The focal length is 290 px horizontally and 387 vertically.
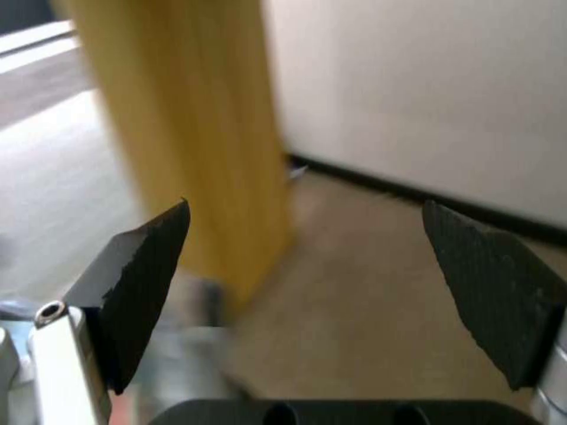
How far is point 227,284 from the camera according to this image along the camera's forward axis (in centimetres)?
76.7

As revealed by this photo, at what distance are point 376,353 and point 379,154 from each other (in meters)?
0.45

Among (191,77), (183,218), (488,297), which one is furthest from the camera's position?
(191,77)

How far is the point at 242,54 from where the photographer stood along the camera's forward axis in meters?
0.65

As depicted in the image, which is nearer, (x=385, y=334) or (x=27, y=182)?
(x=385, y=334)

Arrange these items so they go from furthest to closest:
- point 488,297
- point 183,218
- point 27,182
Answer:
point 27,182 > point 183,218 > point 488,297

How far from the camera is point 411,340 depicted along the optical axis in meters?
0.65

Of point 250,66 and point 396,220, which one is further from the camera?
point 396,220

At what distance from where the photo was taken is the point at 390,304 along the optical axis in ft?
2.36

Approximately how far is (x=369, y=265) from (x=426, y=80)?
395mm

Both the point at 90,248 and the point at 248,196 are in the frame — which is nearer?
the point at 248,196

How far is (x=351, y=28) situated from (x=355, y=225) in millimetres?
438

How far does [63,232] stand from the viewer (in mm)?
1133

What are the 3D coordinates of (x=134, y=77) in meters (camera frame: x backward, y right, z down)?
(-0.474, -0.248, -0.170)

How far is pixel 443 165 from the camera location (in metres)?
0.78

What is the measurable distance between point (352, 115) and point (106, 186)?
114.7cm

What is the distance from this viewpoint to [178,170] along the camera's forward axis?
578 millimetres

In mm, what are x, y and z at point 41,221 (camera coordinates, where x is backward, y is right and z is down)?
(-1212, -1028, 25)

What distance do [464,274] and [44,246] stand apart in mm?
1394

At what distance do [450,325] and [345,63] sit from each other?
0.59m

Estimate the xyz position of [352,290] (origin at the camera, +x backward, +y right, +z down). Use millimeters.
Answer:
(-763, 183, 153)

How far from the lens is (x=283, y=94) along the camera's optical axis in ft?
3.31

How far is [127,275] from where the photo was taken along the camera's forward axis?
81 mm
